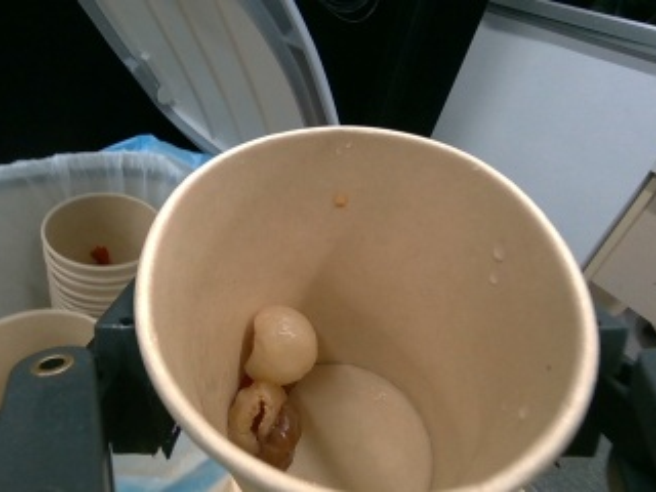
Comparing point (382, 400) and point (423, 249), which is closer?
point (423, 249)

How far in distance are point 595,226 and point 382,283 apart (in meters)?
1.44

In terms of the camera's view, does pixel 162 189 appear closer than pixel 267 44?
No

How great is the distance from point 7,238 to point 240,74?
19.4cm

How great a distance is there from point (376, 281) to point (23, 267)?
0.27 metres

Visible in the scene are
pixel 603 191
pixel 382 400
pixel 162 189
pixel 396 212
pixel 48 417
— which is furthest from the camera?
pixel 603 191

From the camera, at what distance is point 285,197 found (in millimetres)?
103

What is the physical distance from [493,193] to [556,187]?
1.50 m

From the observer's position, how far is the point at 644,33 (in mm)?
1173

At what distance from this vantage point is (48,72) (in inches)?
25.02

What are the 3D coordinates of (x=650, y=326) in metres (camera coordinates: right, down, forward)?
(1.223, 0.308, 1.775)

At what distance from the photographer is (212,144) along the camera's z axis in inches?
11.40

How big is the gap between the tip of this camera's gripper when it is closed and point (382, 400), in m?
0.05

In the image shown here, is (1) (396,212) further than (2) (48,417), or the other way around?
(1) (396,212)

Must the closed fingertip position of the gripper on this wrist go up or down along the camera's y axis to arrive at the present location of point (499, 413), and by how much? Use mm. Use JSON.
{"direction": "down", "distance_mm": 25}

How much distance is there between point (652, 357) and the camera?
68 mm

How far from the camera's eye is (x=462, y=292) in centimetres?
10.1

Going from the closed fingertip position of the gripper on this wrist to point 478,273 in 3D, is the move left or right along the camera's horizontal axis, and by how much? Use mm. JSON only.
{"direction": "right", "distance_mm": 31}

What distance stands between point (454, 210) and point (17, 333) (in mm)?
214

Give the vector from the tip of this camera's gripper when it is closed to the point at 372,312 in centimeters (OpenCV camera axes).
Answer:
(1.2, 1.4, 2.4)

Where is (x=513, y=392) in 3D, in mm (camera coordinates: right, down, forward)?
(33, 26, 82)

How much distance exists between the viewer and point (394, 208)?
0.11 m

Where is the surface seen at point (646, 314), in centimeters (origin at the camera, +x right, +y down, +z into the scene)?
(88.5, 19.1, 130.0)

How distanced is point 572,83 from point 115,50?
55.01 inches

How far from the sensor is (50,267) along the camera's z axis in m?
0.26

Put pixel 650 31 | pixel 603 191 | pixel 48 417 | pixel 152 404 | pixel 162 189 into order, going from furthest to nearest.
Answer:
pixel 603 191 → pixel 650 31 → pixel 162 189 → pixel 152 404 → pixel 48 417

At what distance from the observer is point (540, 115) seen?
142.1cm
